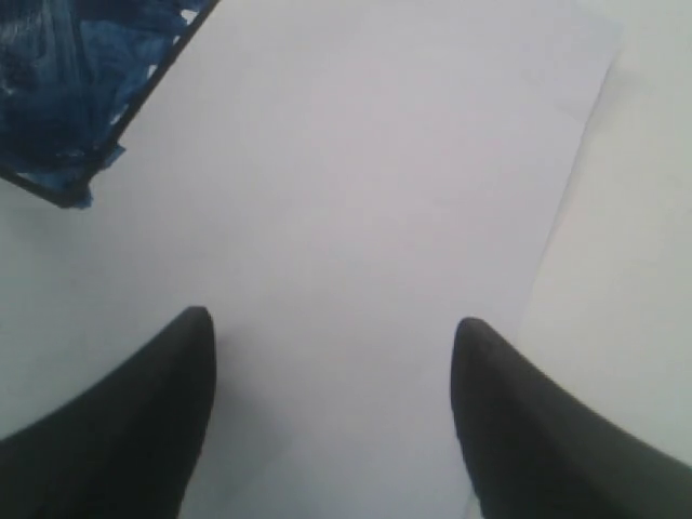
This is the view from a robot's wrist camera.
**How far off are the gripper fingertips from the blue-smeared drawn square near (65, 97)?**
About 102 millimetres

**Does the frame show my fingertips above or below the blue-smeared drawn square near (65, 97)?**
Below

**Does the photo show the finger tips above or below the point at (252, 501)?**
Above

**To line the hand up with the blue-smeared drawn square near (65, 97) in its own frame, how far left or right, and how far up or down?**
Left 73 millimetres and up 56 millimetres

